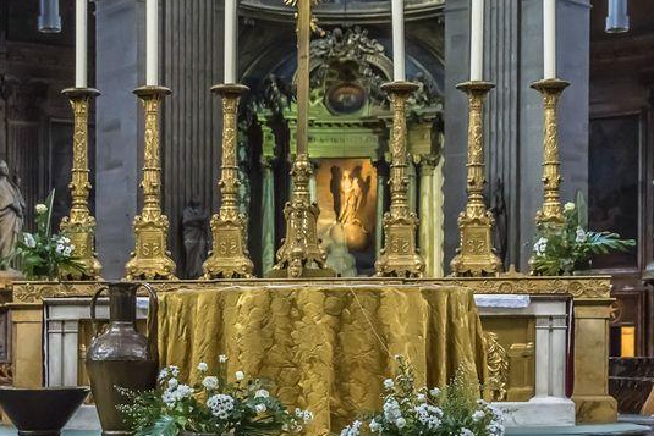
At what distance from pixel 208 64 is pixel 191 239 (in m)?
2.68

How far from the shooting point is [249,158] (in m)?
28.5

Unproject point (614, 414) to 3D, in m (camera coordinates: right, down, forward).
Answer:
(1.96, 1.34, 10.38)

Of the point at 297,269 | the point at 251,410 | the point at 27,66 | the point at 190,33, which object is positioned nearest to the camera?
the point at 251,410

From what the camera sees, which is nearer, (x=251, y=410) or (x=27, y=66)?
(x=251, y=410)

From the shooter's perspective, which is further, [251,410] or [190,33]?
[190,33]

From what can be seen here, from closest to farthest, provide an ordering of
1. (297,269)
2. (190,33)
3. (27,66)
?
(297,269) → (190,33) → (27,66)

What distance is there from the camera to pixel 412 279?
31.7ft

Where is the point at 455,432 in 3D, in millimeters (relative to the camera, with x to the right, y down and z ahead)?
(528, 886, 6267)

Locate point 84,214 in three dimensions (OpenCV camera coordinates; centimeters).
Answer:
(-172, -3, 1076)

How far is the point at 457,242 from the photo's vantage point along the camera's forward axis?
24.4 m

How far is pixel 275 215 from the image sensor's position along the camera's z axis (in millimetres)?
28100

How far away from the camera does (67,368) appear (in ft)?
33.0

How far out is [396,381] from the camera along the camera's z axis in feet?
22.7

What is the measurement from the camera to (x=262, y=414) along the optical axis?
269 inches

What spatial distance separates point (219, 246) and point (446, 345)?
113 inches

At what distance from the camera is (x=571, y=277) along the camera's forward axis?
10005mm

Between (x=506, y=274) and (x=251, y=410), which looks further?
(x=506, y=274)

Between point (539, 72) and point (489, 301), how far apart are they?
12701 mm

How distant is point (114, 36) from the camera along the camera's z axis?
22370 millimetres

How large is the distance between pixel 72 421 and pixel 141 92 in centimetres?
224

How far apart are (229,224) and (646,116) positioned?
1867 cm

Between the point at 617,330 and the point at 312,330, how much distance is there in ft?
64.8
